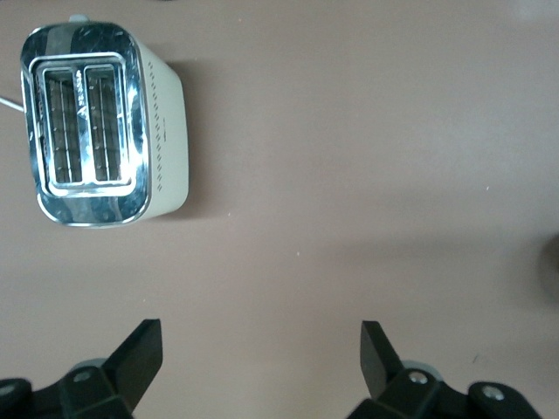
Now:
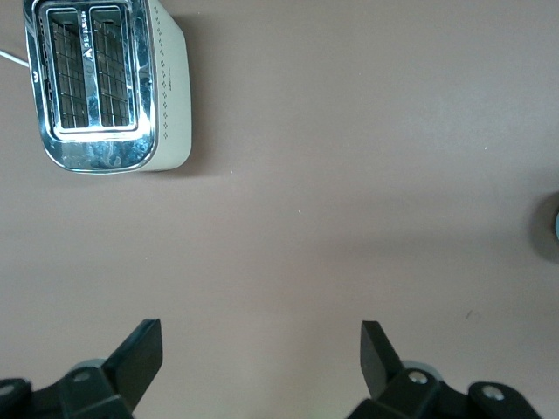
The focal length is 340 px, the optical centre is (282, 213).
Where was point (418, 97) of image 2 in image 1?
[417, 138]
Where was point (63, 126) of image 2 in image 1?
[58, 181]
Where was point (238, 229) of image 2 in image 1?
[235, 271]
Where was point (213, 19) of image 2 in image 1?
[210, 64]
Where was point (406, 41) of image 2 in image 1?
[403, 83]
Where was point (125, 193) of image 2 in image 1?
[123, 235]
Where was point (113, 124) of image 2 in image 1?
[107, 177]
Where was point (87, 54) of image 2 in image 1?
[82, 112]
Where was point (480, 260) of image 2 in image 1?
[485, 302]
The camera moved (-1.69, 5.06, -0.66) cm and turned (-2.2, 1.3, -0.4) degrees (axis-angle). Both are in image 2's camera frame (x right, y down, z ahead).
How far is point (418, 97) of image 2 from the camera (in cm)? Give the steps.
In image 1: (417, 138)
Lens distortion: small
With the camera's turn undone = (417, 138) rotated by (2.2, -1.3, 0.4) degrees = (410, 126)
Disparity in y = 126 − 97 = 29 px
Pixels from centre = 126 − 213 = -87 px
Depth = (focal length × move down − pixels from centre × move ahead) ÷ disparity = (340 × 5.06 − (-87) × (-0.66)) ÷ 29 = (1720.4 − 57.42) ÷ 29 = 1662.98 ÷ 29 = 57.3 cm
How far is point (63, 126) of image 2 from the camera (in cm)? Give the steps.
In image 1: (58, 181)
Lens distortion: small
With the camera's turn undone = (58, 181) rotated by (2.2, -1.3, 0.4) degrees = (46, 166)
Disparity in y = 166 − 126 = 40 px
Pixels from centre = 166 − 213 = -47 px
Depth = (focal length × move down − pixels from centre × move ahead) ÷ disparity = (340 × 5.06 − (-47) × (-0.66)) ÷ 40 = (1720.4 − 31.02) ÷ 40 = 1689.38 ÷ 40 = 42.2 cm
